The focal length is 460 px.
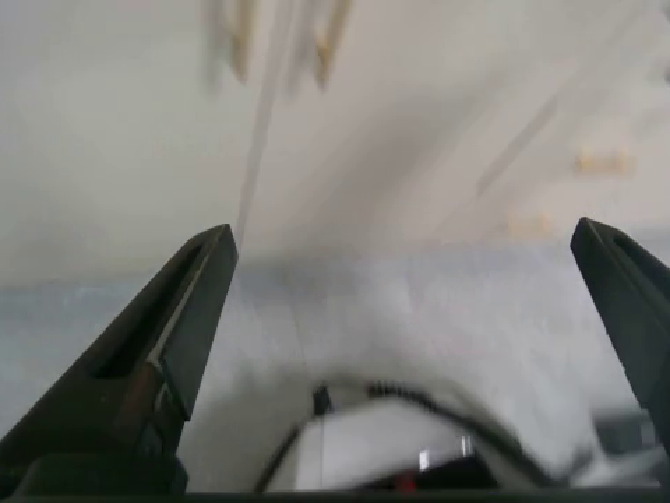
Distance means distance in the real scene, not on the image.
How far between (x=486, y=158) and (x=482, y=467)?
0.472m

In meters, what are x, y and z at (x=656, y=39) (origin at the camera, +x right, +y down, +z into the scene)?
(0.413, -0.272, 0.547)

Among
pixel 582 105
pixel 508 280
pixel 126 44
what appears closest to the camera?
pixel 126 44

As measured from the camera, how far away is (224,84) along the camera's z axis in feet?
1.535

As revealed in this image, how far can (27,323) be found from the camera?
0.775 meters

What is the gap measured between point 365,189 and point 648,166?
642 mm

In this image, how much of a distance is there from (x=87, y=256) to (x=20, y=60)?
34.8 centimetres

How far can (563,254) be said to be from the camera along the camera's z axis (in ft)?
4.155

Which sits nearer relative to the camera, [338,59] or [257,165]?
[338,59]

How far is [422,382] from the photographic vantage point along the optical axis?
0.948 m

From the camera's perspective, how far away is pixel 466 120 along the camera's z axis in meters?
0.611

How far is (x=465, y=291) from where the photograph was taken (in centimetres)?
109.7

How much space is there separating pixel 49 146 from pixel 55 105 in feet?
0.195

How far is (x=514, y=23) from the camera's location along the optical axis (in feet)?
1.553

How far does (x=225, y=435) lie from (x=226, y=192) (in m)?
0.427

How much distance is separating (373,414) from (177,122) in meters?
0.452

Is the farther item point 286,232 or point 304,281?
point 304,281

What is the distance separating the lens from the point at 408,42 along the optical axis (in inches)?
18.47

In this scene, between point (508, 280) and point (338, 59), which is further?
point (508, 280)

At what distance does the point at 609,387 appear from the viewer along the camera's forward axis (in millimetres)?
1078

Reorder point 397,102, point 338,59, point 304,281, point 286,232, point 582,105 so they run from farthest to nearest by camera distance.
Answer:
point 304,281
point 286,232
point 582,105
point 397,102
point 338,59

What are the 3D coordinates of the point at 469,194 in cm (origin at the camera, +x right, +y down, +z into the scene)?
(24.6, -10.3, 80.8)

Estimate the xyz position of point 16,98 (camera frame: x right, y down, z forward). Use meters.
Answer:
(-0.284, -0.137, 0.430)
